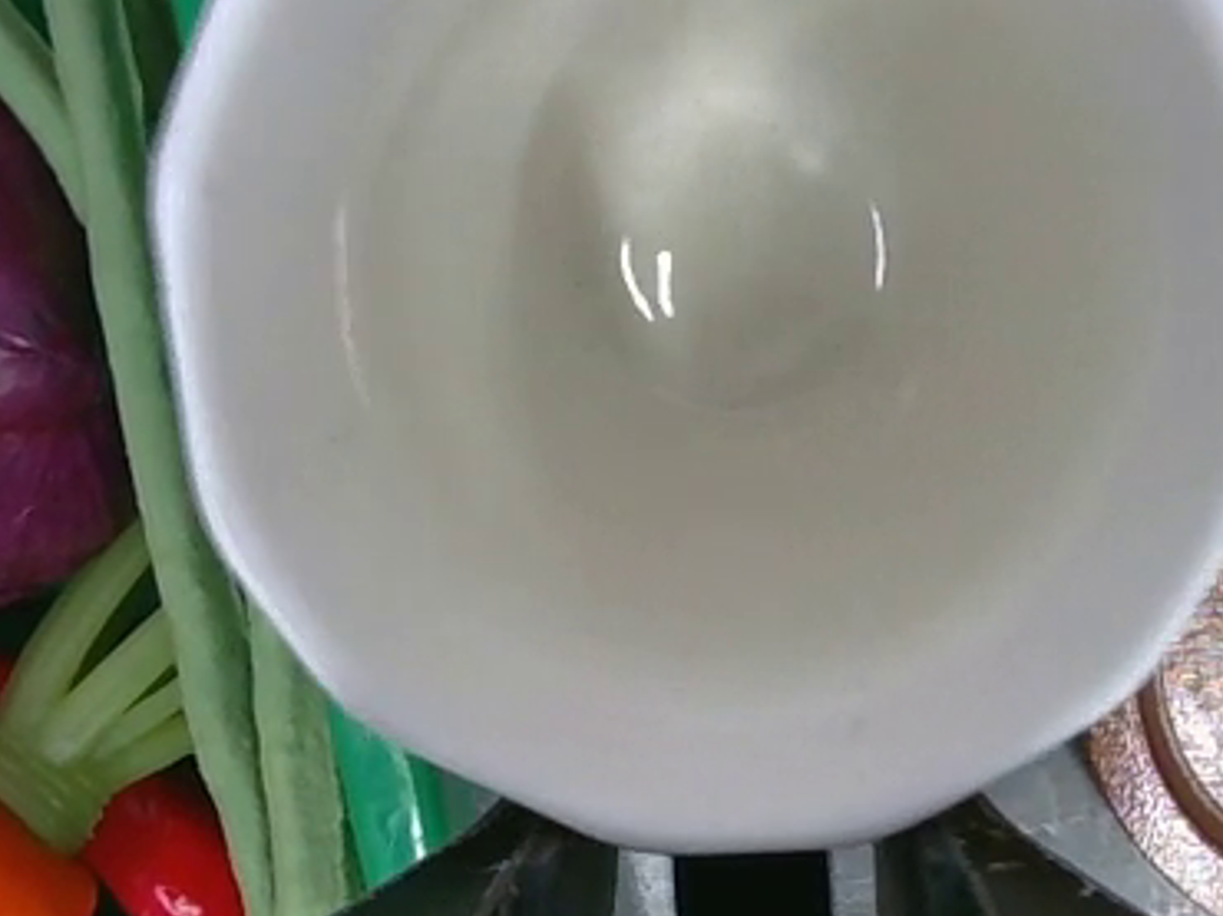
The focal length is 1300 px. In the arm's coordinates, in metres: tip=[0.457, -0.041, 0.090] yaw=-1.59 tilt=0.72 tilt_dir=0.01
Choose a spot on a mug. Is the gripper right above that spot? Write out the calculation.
Mug: at (722, 216)
Spot straight below the gripper: (742, 756)
Gap right in the image ≈ 0.000 m
Gap up in the image ≈ 0.057 m
Image right, in the arm's axes = (cos(yaw), sin(yaw)) = (cos(-1.59), sin(-1.59)) = (-0.019, -1.000)
Image up, in the arm's axes = (-sin(yaw), cos(yaw)) = (1.000, -0.019)
Move = gap right × image right + gap up × image up = 0.000 × (-0.019, -1.000) + 0.057 × (1.000, -0.019) = (0.057, -0.001) m
New position = tip + move = (0.457, -0.041) + (0.057, -0.001) = (0.514, -0.042) m
Length of the move = √(0.057² + (-0.001)²) = 0.057 m
Lined up (within 0.02 m)? 0.057 ≥ 0.02, so no
